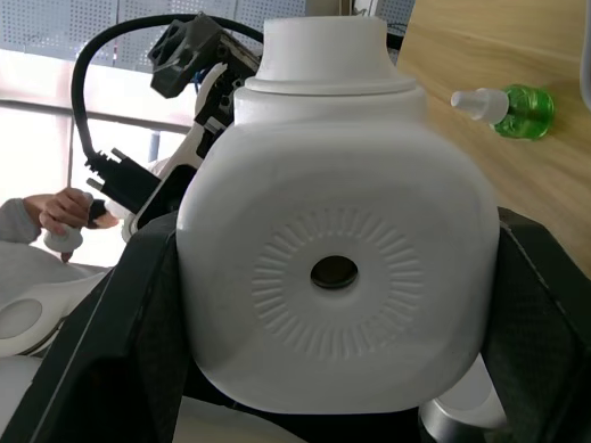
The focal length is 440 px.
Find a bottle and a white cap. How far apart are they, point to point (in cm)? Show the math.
Bottle: at (519, 112), depth ≈ 37.6 cm
White cap: at (486, 104), depth ≈ 36.9 cm
Offset in the image plane ≈ 3.3 cm
Depth offset = 37.6 - 36.9 = 0.7 cm
Total distance = sqrt(offset in the image plane^2 + depth offset^2) = sqrt(3.3^2 + 0.7^2) = 3.4 cm
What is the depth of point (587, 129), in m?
0.360
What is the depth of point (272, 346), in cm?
8.1
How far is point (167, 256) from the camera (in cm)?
7.6
